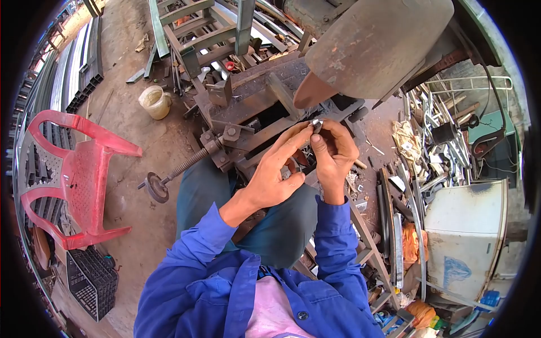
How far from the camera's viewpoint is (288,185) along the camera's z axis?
266 millimetres

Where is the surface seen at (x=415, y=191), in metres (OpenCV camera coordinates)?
(0.847, 0.122, 0.754)

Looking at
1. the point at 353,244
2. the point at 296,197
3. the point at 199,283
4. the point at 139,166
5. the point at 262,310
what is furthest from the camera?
the point at 139,166

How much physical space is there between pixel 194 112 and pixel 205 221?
2.317ft

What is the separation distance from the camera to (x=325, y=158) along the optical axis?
268mm

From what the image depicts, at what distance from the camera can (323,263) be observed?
1.150 feet

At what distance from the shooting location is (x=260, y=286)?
26.1 centimetres

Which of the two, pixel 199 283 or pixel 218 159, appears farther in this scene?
pixel 218 159

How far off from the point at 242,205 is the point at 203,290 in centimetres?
16.7

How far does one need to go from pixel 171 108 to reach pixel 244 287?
944 mm

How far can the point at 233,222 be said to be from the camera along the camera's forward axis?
0.302 metres

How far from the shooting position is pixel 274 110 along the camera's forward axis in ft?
2.108

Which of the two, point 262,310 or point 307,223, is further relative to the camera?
point 307,223

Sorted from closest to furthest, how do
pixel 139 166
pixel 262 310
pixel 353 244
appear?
1. pixel 262 310
2. pixel 353 244
3. pixel 139 166

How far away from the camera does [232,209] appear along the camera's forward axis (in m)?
0.300

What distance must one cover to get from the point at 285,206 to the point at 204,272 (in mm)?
299

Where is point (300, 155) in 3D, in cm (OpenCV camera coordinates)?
(5.2, -2.8, 31.8)

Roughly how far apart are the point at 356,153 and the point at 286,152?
114 mm

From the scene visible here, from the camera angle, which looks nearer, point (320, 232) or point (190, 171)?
point (320, 232)

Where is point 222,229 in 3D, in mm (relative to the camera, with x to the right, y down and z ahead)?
(-91, 109, 298)

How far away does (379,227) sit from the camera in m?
0.953

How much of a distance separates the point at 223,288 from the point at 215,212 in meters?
0.150

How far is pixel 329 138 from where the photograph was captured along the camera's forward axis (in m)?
0.307
